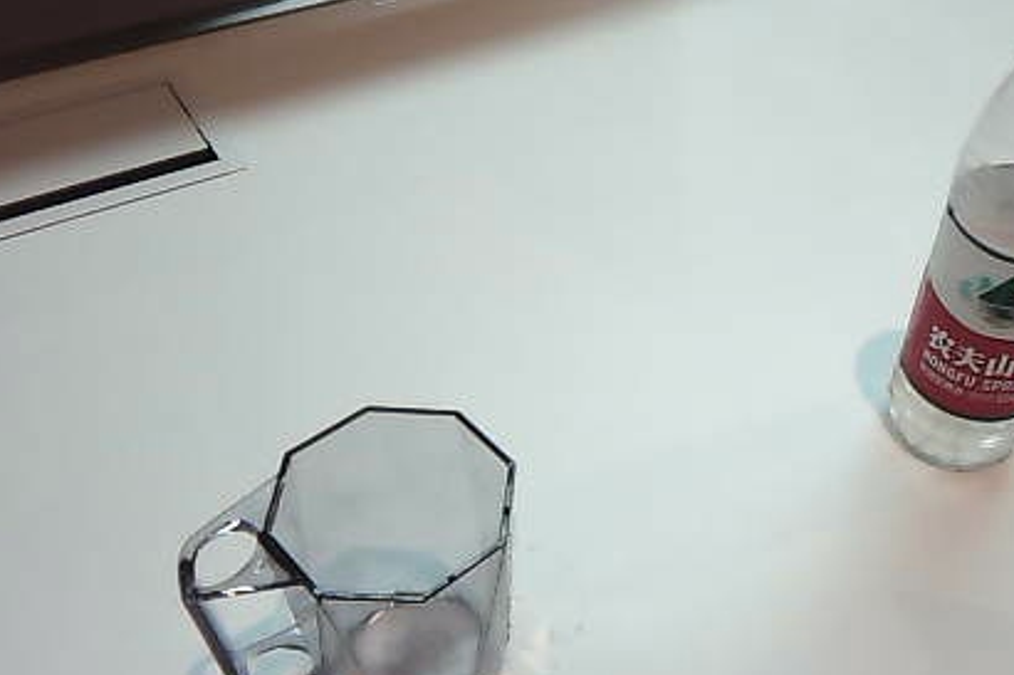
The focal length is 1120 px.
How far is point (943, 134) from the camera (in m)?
0.718
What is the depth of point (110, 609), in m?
0.441
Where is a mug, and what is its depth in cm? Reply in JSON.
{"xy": [357, 517], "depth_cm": 40.9}
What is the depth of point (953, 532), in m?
0.491
